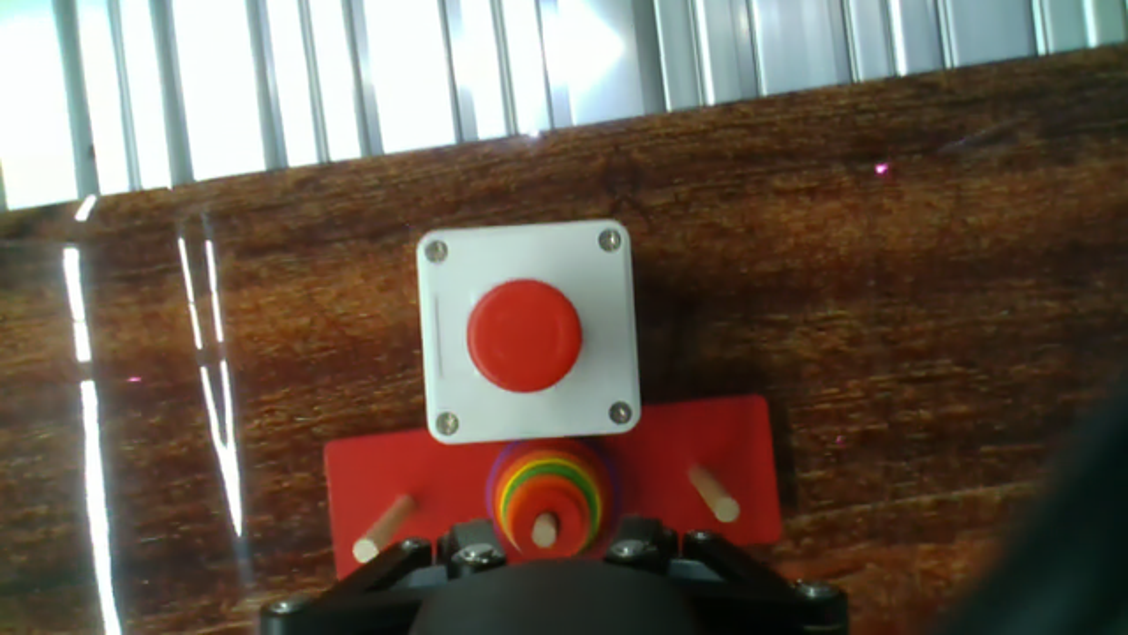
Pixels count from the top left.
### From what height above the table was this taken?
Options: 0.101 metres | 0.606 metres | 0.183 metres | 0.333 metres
0.333 metres

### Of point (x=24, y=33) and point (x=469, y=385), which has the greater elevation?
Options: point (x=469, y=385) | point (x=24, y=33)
point (x=469, y=385)

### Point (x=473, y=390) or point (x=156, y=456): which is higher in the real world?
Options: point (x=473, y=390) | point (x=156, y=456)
point (x=473, y=390)

